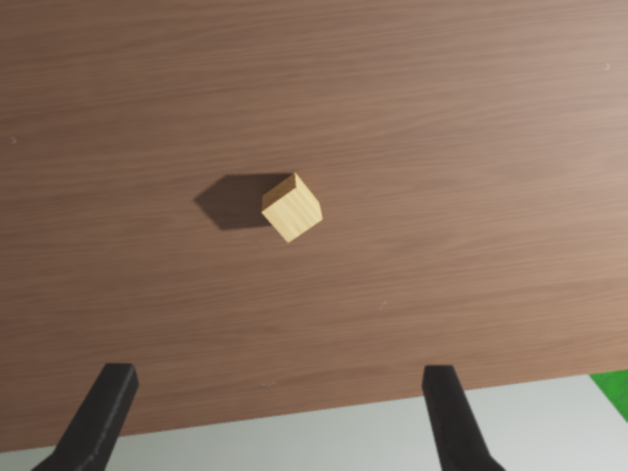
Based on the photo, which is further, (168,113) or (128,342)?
(128,342)

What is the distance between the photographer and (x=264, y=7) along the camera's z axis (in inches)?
10.48

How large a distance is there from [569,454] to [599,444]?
0.160 ft

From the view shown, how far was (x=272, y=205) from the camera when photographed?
290 millimetres

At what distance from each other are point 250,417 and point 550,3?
0.351 m

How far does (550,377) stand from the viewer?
402mm

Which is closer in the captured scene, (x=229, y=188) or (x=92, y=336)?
(x=229, y=188)

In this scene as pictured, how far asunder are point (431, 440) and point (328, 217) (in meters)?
0.558

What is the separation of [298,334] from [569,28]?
259 mm

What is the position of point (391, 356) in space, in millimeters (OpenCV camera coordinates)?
(59, 92, 380)

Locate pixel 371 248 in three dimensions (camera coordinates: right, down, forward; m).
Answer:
(0.039, 0.009, 0.337)

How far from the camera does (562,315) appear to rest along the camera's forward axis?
375mm

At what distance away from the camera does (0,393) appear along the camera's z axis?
369 mm

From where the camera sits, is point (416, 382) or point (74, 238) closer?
point (74, 238)

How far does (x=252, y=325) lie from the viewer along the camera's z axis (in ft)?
1.175

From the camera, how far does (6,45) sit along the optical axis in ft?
0.871

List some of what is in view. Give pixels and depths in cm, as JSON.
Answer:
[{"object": "cube", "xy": [291, 207], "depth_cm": 29.2}]

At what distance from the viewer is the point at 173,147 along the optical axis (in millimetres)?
296
